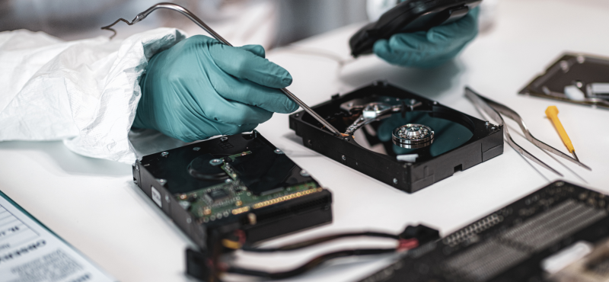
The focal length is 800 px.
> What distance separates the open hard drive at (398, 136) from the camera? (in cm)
It's 62.4 centimeters away.
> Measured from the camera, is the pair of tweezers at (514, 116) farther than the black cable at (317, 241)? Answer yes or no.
yes
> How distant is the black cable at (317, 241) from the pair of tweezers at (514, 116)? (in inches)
It comes to 10.1 inches.
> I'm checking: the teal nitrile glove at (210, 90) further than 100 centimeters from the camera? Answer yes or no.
no
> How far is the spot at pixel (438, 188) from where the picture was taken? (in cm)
Roughly 58.5 centimeters from the viewpoint.
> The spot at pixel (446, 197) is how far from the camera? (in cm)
It's roughly 57.5 centimeters from the lens.
